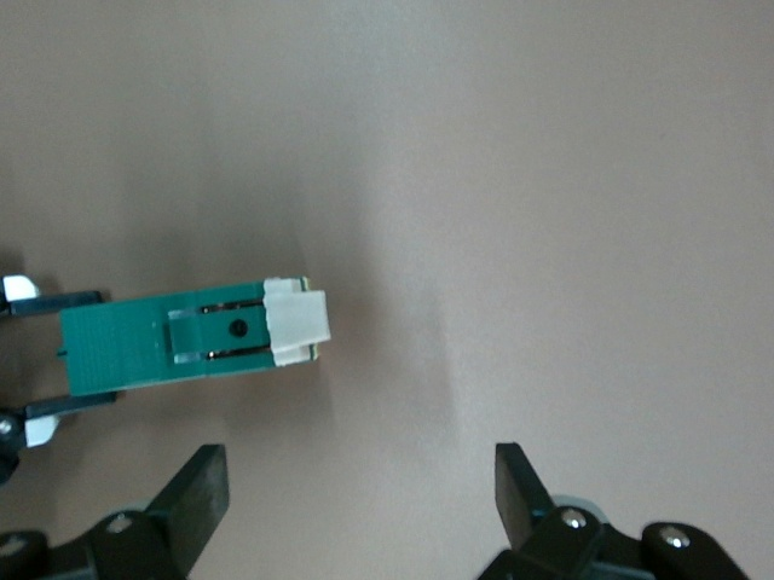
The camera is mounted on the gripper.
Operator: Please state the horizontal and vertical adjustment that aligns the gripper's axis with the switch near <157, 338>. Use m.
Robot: 0.10 m left, 0.03 m up
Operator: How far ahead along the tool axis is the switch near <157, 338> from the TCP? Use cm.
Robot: Around 7 cm
